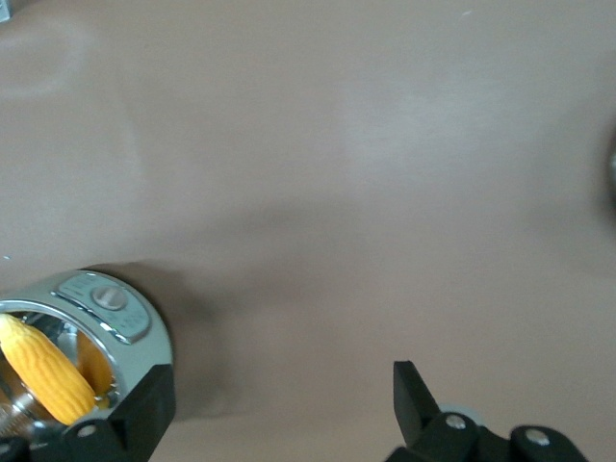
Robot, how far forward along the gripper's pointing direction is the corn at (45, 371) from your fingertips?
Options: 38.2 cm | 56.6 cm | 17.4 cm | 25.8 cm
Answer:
25.8 cm
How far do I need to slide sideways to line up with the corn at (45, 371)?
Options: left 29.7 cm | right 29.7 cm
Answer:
left 29.7 cm
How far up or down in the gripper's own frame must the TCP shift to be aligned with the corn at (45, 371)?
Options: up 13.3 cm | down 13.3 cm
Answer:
down 13.3 cm
